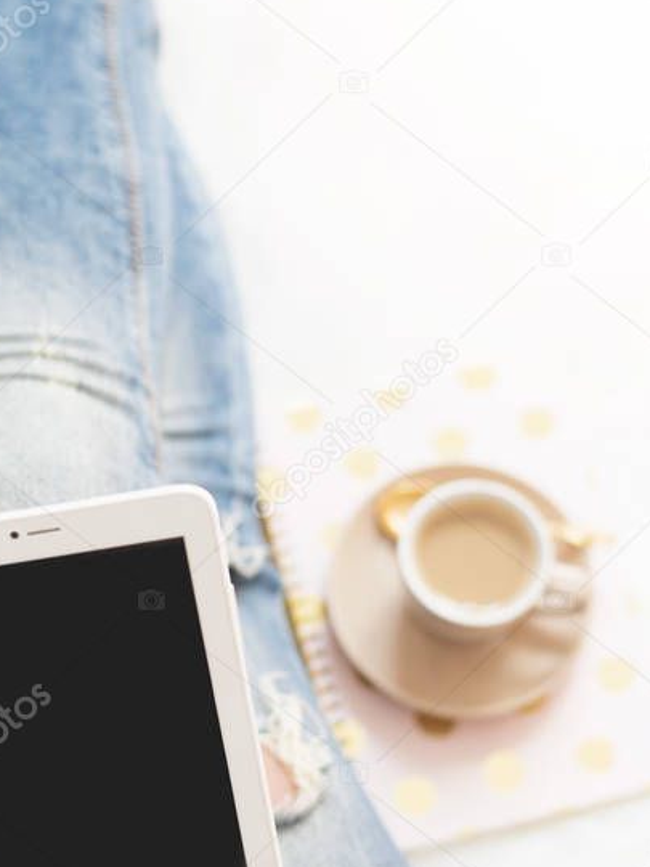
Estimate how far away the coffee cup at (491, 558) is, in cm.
78.8
